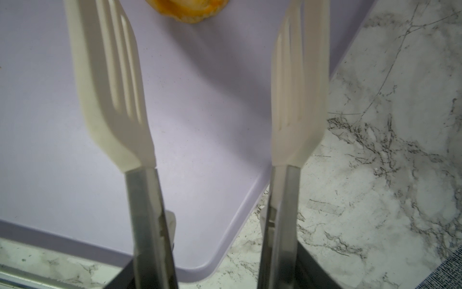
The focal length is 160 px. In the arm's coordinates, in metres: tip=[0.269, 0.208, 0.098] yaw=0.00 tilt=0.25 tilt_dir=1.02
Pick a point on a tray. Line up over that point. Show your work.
Tray: pixel (206, 61)
Spot straight below the gripper: (212, 169)
Error right in the image: about -0.004 m
Error up in the image: about 0.098 m
Image right, in the arm's axes = (cos(yaw), sin(yaw)) = (cos(0.00), sin(0.00)) = (1.000, 0.000)
Image up, in the arm's axes = (-sin(yaw), cos(yaw)) = (0.000, 1.000)
Move = error right * image right + error up * image up = -0.004 * (1.000, 0.000) + 0.098 * (0.000, 1.000) = (-0.004, 0.098) m
Goal = tip + move = (0.269, 0.208) + (-0.004, 0.098) = (0.265, 0.306) m
Distance to move = sqrt((-0.004)^2 + 0.098^2) = 0.098 m
Lined up already (within 0.02 m)? 0.098 >= 0.02, so no
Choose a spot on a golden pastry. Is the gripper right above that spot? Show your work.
Golden pastry: pixel (190, 11)
Spot straight below the gripper: (212, 169)
Error right in the image: about -0.015 m
Error up in the image: about 0.123 m
Image right, in the arm's axes = (cos(yaw), sin(yaw)) = (cos(0.00), sin(0.00)) = (1.000, 0.000)
Image up, in the arm's axes = (-sin(yaw), cos(yaw)) = (0.000, 1.000)
Move = error right * image right + error up * image up = -0.015 * (1.000, 0.000) + 0.123 * (0.000, 1.000) = (-0.015, 0.123) m
Goal = tip + move = (0.269, 0.208) + (-0.015, 0.123) = (0.254, 0.331) m
Distance to move = sqrt((-0.015)^2 + 0.123^2) = 0.124 m
Lined up (within 0.02 m)? 0.124 >= 0.02, so no
